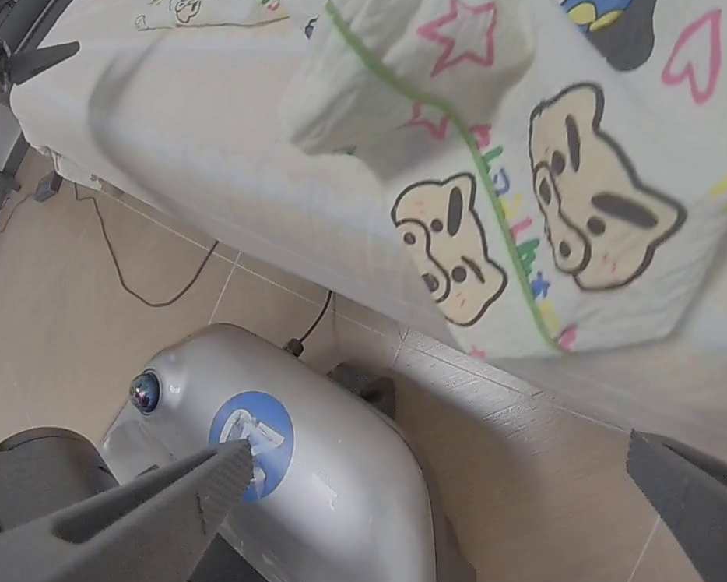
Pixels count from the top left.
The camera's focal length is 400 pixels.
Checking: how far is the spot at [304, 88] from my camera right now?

The camera is separated from the spot at [304, 88] by 0.108 metres.

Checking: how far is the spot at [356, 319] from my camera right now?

The camera is separated from the spot at [356, 319] by 0.637 metres.

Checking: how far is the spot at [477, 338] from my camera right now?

The camera is separated from the spot at [477, 338] by 0.137 metres.

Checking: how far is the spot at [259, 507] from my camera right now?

The camera is separated from the spot at [259, 507] by 0.329 metres.

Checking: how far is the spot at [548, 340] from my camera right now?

The camera is separated from the spot at [548, 340] by 0.115 metres.

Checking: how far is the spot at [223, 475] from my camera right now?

The camera is separated from the spot at [223, 475] by 0.087 metres.

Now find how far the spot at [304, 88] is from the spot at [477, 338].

Going straight from the spot at [477, 338] to the spot at [304, 88] covers 0.099 metres.

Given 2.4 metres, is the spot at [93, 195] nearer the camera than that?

yes

